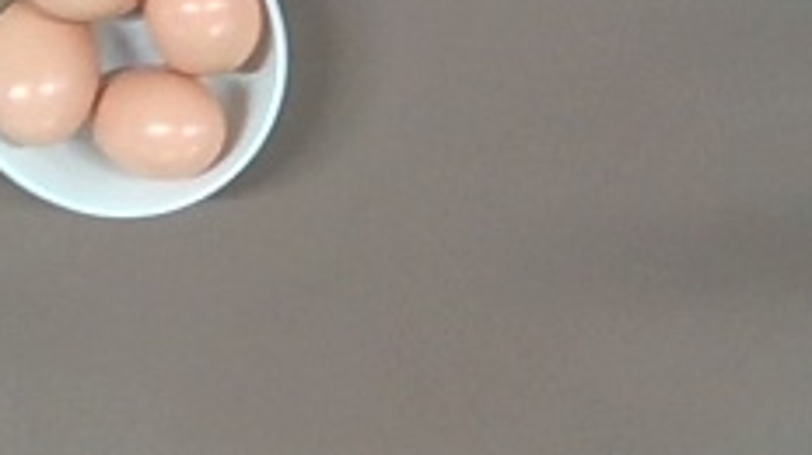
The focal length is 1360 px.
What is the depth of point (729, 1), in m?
0.513
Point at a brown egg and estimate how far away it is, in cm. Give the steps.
Location: (162, 127)
Endpoints: (96, 124), (225, 124)
Span in pixels = 225 - 96 = 129 px
Real span: about 4.6 cm
Depth = focal length * real span / span in pixels = 1360 * 4.6 / 129 = 48.5 cm
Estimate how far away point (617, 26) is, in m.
0.516
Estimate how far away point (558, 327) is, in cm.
55.9
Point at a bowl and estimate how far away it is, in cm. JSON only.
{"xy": [68, 173], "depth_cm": 49.5}
